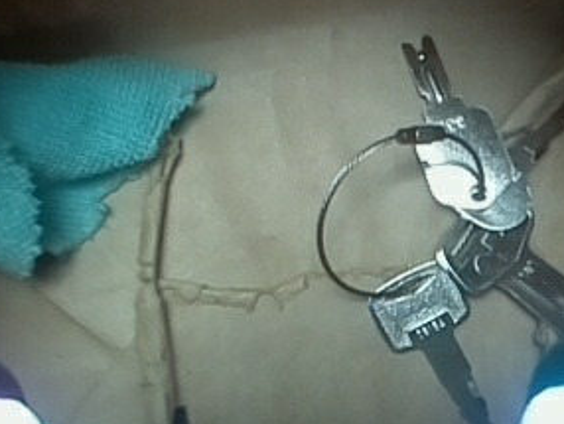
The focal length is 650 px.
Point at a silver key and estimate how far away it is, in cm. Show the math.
Pixel: (501, 208)
Endpoints: (403, 50), (502, 229)
Apparent size = sqrt((502 - 403)^2 + (229 - 50)^2) = 205 px
Actual size: about 5.7 cm
Distance = focal length * actual size / apparent size = 650 * 5.7 / 205 = 18.1 cm
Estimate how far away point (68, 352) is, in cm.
17.1
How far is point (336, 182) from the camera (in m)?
0.183
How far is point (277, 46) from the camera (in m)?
0.186
